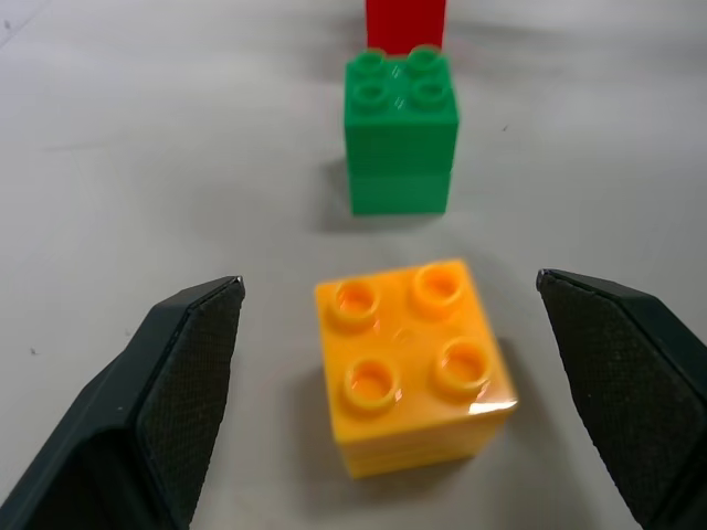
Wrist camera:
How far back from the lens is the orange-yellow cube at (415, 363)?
About 8.3 cm.
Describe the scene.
Several colourful toy building blocks sit in a rough line on a pale, smooth surface. An orange-yellow block is nearest, with green stacked blocks behind it and a red one partly visible at the top edge. Two dark gripper fingers reach in from the left and right sides.
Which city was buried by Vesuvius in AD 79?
Pompeii
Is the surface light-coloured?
Yes, the surface is a light grey or off-white.
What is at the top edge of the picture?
It is a red block, only partly in view.
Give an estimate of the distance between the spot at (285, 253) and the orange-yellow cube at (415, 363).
About 6.1 cm.
